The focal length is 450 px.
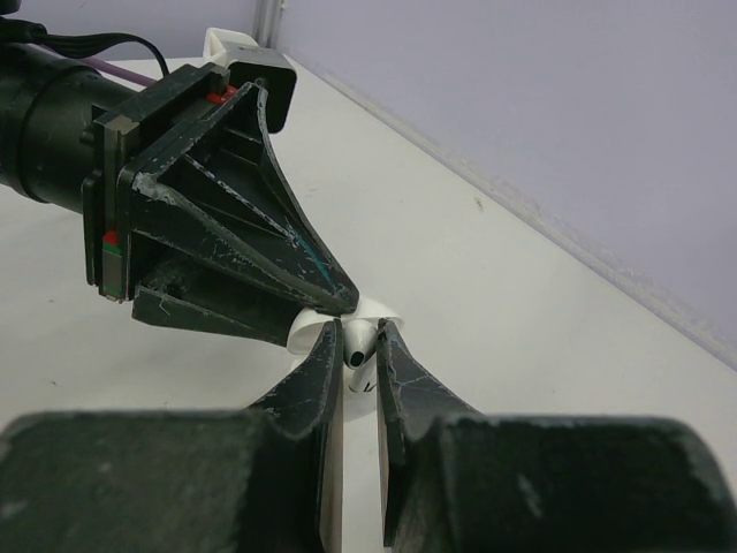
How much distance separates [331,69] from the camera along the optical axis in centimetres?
74.0

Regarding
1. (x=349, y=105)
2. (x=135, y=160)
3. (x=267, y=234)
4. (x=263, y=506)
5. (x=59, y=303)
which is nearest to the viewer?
(x=263, y=506)

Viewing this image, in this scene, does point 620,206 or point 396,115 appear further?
point 396,115

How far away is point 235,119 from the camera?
0.192 meters

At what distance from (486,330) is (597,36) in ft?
1.146

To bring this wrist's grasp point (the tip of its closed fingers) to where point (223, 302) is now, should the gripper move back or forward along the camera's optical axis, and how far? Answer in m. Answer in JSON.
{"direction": "forward", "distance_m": 0.021}

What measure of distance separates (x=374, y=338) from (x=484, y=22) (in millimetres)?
569

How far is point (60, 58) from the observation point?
0.178m

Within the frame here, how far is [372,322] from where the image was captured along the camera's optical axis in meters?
0.157

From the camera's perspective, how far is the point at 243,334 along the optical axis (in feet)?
0.574

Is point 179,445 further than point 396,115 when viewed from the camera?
No

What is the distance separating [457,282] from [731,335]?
13.38 inches

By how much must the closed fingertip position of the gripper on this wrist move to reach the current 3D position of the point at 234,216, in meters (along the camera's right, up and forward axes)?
(-0.048, 0.040, 0.016)

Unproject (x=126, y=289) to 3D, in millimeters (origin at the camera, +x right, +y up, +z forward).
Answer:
(-90, -4, 165)

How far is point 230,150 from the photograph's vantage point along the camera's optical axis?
18.9cm

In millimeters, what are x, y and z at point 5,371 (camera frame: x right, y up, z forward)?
(-223, -57, 273)

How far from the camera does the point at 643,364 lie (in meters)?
0.480

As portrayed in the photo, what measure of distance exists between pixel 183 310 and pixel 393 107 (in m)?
0.601

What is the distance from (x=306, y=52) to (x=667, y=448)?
834 mm

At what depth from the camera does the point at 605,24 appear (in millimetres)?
482

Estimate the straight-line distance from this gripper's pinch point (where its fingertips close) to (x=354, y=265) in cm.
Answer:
29.8

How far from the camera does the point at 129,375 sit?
297 millimetres

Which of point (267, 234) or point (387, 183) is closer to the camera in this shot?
point (267, 234)

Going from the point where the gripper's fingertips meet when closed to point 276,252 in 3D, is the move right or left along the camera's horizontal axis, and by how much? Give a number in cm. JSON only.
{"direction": "left", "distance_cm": 3.1}

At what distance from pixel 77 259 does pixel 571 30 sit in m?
0.551

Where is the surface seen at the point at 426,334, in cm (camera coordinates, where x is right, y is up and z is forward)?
(5.3, -5.2, 41.0)

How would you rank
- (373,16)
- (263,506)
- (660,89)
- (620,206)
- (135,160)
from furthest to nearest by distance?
(373,16), (620,206), (660,89), (135,160), (263,506)
